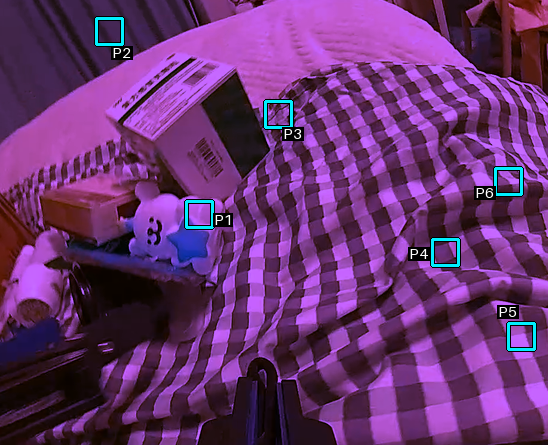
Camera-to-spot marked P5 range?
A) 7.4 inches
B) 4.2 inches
B) 4.2 inches
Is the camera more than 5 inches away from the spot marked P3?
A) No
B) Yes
B) Yes
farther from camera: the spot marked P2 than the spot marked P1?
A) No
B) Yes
B) Yes
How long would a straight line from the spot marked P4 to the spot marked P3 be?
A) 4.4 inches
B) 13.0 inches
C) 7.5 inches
C) 7.5 inches
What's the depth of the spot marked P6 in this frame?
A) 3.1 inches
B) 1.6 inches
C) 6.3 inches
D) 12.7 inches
C) 6.3 inches
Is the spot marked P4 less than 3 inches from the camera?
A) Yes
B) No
B) No
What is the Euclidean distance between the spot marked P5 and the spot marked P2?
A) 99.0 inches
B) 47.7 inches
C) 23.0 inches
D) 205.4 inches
A) 99.0 inches
